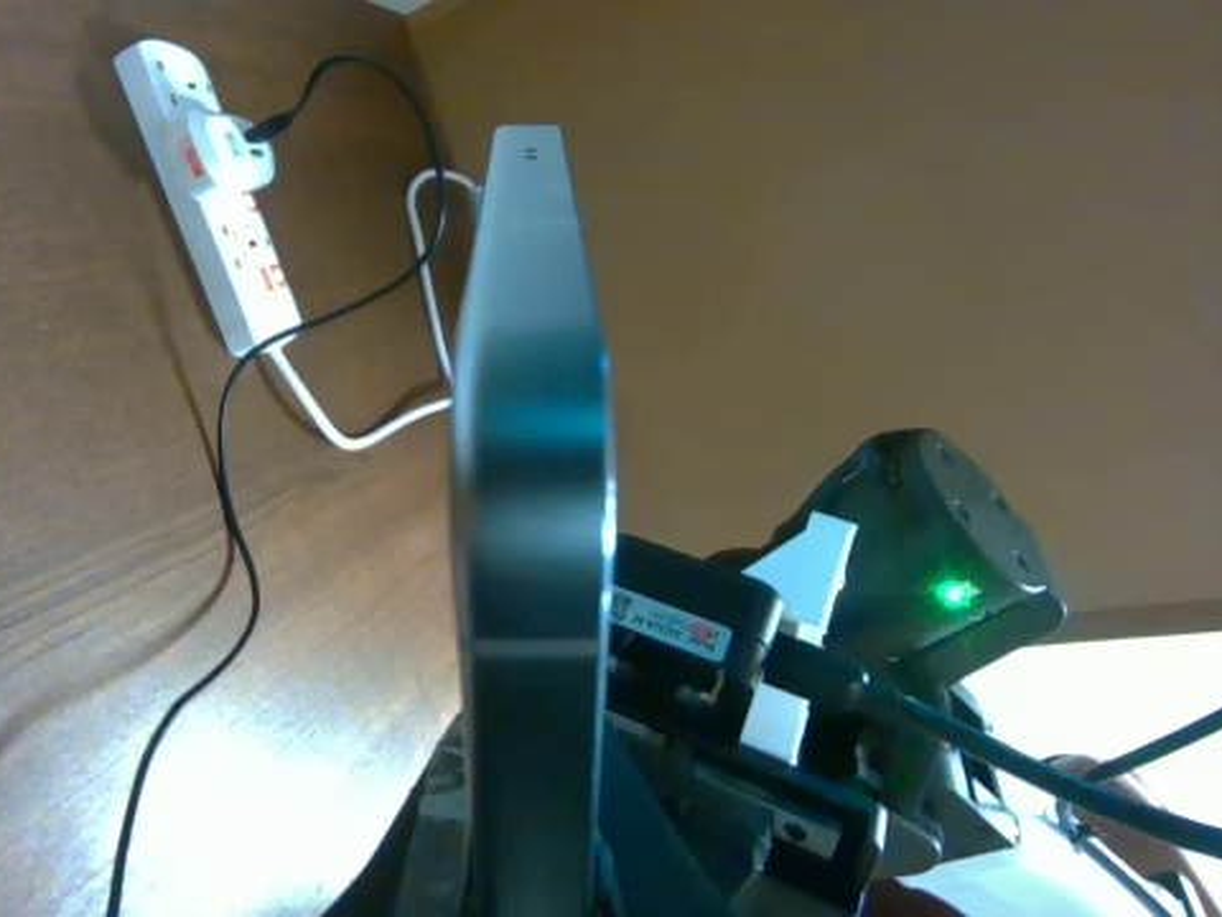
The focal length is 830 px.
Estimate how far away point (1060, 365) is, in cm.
78.6
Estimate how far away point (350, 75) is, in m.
0.790
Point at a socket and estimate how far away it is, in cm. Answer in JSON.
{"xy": [212, 166], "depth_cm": 50.9}
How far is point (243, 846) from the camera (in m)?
0.480
